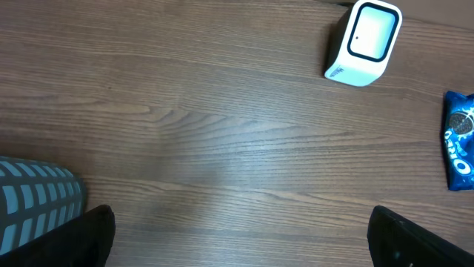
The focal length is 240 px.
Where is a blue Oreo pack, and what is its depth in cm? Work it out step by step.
Pixel: (458, 102)
Edge pixels: (458, 93), (458, 190)
Apparent size = 190 - 93 = 97 px
Real size ~ 18.8 cm
Distance from the camera = focal length * real size / apparent size = 240 * 18.8 / 97 = 46.5 cm
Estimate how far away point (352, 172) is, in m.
0.45
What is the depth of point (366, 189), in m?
0.45
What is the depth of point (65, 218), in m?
0.30
